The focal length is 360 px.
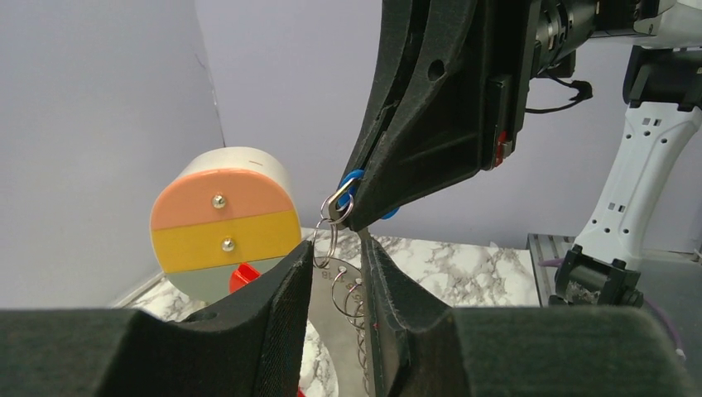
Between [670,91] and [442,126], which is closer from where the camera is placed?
[442,126]

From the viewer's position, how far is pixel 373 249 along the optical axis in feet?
0.418

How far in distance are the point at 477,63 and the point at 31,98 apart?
2.143 feet

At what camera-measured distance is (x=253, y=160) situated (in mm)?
607

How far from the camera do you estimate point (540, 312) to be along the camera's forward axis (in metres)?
0.034

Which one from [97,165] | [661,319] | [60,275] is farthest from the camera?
[97,165]

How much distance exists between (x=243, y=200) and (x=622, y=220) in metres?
0.504

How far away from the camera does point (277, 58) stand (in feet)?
2.616

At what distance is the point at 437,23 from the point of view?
0.153 metres

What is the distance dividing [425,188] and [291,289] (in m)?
0.110

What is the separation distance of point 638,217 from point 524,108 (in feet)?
1.107

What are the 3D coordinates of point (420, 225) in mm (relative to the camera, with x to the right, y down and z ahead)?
(155, 53, 846)

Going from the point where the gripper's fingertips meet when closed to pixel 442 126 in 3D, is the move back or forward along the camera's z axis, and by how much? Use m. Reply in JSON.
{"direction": "forward", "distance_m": 0.034}

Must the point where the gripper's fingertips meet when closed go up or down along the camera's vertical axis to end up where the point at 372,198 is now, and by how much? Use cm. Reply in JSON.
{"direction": "up", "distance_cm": 2.0}

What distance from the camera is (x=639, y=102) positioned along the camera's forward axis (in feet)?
1.351

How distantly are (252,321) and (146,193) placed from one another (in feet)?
2.544

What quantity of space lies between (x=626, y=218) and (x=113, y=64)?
829mm

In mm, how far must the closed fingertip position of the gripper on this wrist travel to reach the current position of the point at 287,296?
59

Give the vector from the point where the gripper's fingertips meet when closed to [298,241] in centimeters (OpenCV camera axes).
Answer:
(-8.6, 4.6, 44.9)

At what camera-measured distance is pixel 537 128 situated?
2.237ft

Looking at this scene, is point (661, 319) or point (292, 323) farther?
point (661, 319)

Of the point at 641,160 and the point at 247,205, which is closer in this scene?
the point at 641,160

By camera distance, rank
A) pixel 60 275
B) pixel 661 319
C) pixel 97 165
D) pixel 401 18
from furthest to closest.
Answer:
1. pixel 97 165
2. pixel 60 275
3. pixel 661 319
4. pixel 401 18

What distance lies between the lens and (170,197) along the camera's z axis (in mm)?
532

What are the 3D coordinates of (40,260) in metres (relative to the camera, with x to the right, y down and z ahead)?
(-0.491, 0.091, 0.557)

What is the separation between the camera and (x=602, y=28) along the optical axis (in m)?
0.237

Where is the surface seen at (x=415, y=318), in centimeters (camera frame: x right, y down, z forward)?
(1.2, 2.3, 7.1)
